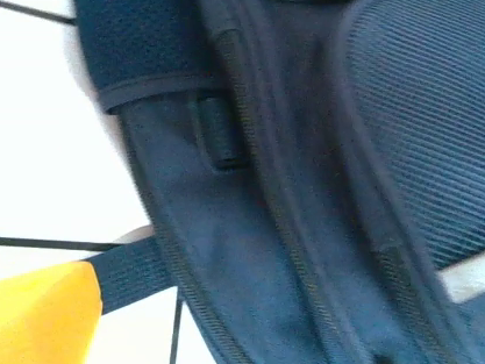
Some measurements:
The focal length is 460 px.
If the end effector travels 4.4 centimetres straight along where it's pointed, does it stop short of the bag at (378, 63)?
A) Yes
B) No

A

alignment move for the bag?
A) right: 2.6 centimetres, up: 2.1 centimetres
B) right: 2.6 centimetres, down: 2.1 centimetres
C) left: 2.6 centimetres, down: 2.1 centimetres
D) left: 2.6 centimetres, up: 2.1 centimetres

A

